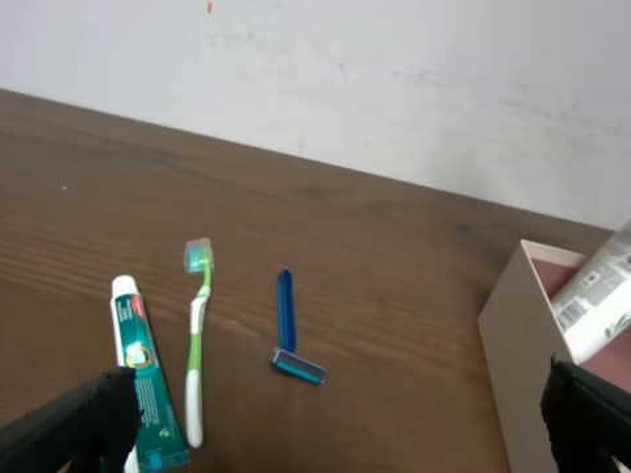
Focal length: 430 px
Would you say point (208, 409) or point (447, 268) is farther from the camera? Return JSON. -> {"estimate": "point (447, 268)"}
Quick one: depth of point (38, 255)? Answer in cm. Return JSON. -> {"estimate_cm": 35.3}
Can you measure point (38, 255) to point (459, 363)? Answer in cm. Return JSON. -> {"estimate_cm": 35.1}
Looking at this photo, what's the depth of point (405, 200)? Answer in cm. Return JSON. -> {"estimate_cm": 57.0}
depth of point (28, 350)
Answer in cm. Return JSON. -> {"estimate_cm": 27.9}
